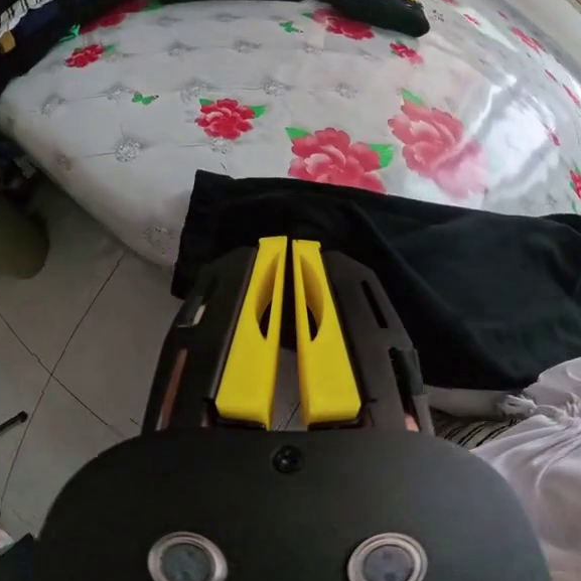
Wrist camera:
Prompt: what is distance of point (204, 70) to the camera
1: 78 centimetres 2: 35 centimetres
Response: 2

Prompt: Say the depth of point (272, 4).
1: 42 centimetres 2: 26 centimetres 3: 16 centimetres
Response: 1

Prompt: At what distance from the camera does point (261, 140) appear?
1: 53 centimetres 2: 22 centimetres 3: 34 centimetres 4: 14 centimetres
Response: 3

